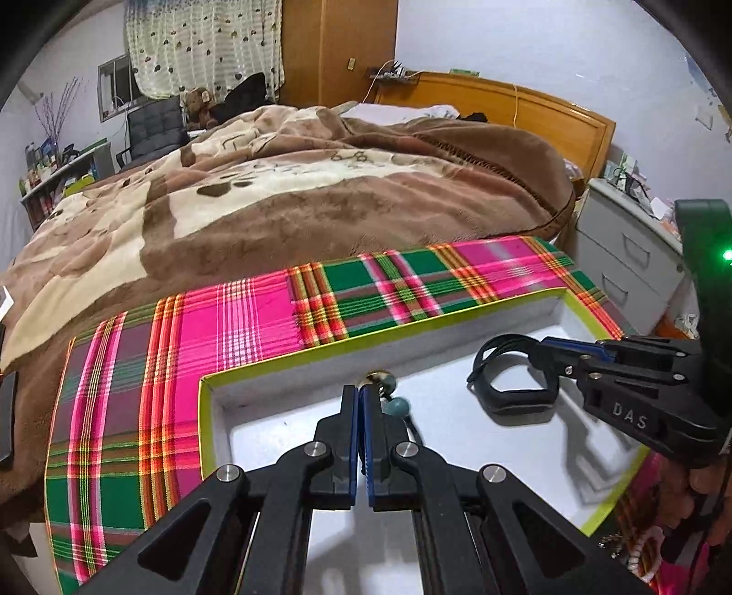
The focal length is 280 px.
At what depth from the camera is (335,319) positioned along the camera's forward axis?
20.3cm

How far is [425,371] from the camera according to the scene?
0.173m

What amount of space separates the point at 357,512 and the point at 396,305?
0.489 ft

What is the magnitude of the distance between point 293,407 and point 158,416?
0.309 ft

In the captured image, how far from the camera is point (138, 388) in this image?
148mm

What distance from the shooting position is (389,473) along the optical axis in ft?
0.236

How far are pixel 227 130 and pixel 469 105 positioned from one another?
1140 millimetres

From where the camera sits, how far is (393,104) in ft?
4.601

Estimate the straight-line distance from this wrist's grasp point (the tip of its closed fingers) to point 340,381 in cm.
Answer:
3.1

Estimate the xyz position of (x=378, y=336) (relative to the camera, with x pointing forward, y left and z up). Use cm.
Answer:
(15.5, -0.9, -0.9)

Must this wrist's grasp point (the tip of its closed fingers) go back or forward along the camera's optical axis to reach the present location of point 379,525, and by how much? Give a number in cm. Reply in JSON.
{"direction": "back", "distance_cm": 2.1}

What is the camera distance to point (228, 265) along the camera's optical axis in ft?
1.143

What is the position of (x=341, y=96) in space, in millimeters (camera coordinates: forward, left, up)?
(1368, 135, 1417)

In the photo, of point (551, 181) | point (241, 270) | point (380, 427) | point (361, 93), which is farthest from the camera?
point (361, 93)

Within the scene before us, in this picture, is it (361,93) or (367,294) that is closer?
(367,294)

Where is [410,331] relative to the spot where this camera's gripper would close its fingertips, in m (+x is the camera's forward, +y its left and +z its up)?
(0.031, -0.028, 0.028)

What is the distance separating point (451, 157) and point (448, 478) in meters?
0.857

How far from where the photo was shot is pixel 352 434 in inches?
3.46

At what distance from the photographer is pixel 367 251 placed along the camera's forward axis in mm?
378

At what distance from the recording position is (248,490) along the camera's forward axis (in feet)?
0.208

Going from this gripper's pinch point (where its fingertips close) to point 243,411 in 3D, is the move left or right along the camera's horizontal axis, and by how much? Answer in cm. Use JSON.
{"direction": "left", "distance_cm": 6.9}

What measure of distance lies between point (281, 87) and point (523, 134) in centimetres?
204.0

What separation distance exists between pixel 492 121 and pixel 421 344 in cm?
137.5

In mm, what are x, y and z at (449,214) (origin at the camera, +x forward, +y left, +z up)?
(453, -152, 184)

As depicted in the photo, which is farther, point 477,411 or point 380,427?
point 477,411

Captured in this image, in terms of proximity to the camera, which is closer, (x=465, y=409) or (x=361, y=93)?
(x=465, y=409)

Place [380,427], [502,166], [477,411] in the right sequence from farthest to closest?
1. [502,166]
2. [477,411]
3. [380,427]
